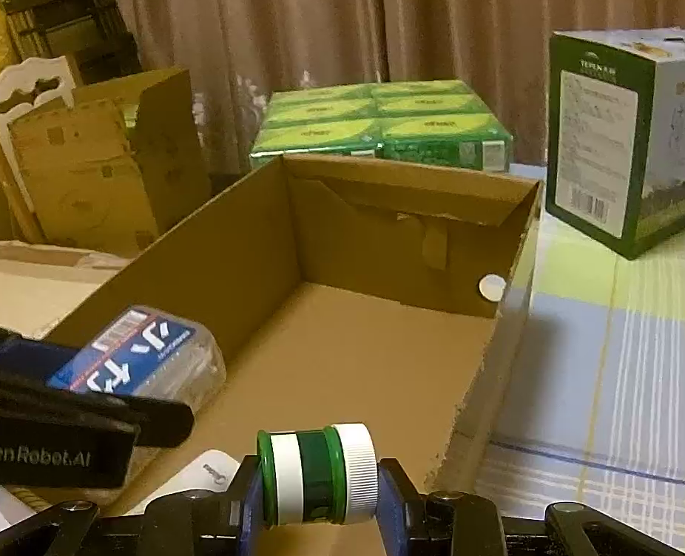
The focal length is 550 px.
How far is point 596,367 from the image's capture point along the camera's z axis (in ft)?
1.273

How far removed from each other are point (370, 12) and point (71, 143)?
2.817 feet

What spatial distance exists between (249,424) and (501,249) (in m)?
0.223

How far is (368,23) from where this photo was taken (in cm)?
144.1

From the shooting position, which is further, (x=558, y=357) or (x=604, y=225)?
(x=604, y=225)

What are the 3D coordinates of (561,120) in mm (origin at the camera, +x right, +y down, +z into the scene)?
(221, -163, 517)

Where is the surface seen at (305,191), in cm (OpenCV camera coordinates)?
(-3.0, -7.1, 45.4)

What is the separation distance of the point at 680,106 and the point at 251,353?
17.80 inches

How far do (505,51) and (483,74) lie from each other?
9.3 cm

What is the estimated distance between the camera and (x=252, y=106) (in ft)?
5.725

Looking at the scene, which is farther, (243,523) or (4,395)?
(4,395)

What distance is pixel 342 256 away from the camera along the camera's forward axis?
1.558 ft

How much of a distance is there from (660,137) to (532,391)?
27.1 cm

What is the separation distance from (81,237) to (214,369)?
1206 millimetres

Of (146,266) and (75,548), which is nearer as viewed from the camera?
(75,548)

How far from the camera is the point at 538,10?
125.2cm

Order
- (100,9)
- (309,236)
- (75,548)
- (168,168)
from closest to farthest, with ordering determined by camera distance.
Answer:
(75,548), (309,236), (168,168), (100,9)

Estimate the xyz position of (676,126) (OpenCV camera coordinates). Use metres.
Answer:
(0.316, -0.152, 0.444)

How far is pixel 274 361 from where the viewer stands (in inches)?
16.69

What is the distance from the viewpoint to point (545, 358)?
1.318ft

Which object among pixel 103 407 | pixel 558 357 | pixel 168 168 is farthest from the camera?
pixel 168 168

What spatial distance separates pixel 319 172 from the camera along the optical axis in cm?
43.6

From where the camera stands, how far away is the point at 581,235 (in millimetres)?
545
